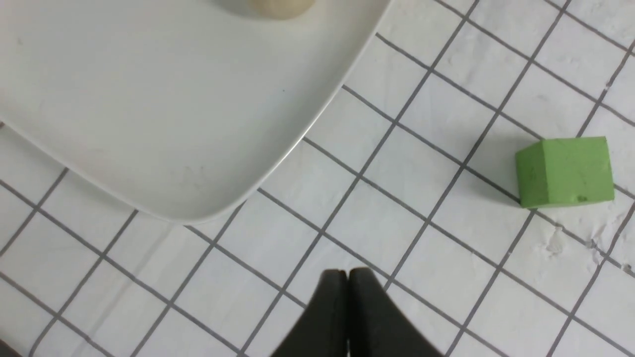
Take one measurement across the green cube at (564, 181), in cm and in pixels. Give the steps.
True size ≈ 3.5 cm
Opposite edges: (561, 139), (567, 205)
Size in pixels = sqrt((567 - 561)^2 + (205 - 139)^2) = 66 px
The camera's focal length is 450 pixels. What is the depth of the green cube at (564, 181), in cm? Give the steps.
Distance from the camera = focal length * true size / size in pixels = 450 * 3.5 / 66 = 23.9 cm
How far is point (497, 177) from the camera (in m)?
0.272
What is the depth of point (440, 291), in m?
0.260
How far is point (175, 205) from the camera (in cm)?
25.2
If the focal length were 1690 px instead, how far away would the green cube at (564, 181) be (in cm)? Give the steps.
Distance from the camera = focal length * true size / size in pixels = 1690 * 3.5 / 66 = 89.6 cm
